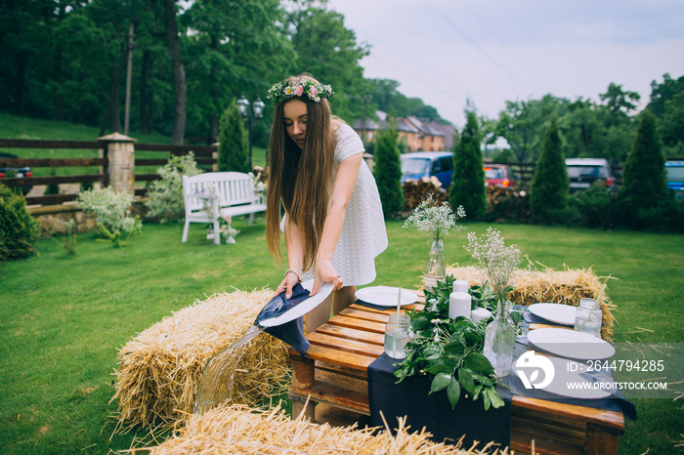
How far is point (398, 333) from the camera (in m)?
1.804
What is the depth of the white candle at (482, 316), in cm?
186.1
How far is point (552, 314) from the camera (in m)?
2.346
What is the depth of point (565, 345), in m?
1.780
